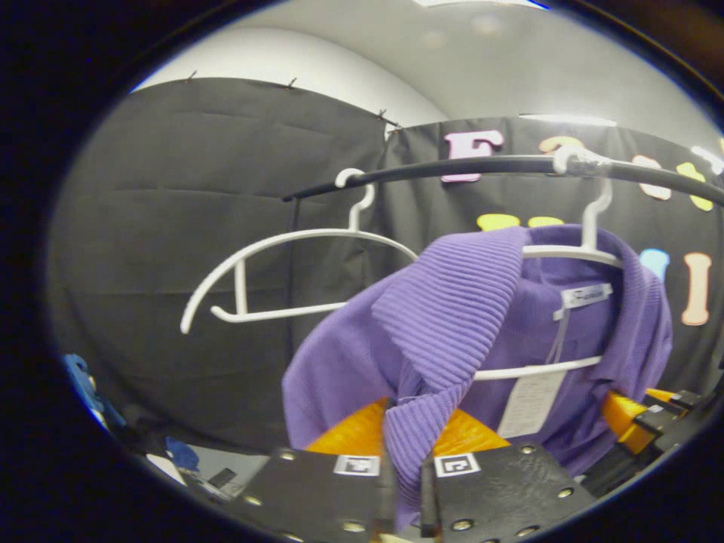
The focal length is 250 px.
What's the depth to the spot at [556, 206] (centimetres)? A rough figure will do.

67 centimetres.

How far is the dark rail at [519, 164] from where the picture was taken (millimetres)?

157 millimetres.

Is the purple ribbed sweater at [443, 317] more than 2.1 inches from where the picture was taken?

Yes.

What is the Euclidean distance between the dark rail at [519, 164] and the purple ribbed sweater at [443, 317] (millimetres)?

171 millimetres.

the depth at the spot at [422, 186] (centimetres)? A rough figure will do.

107 centimetres.

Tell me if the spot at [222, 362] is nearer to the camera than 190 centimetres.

Yes.

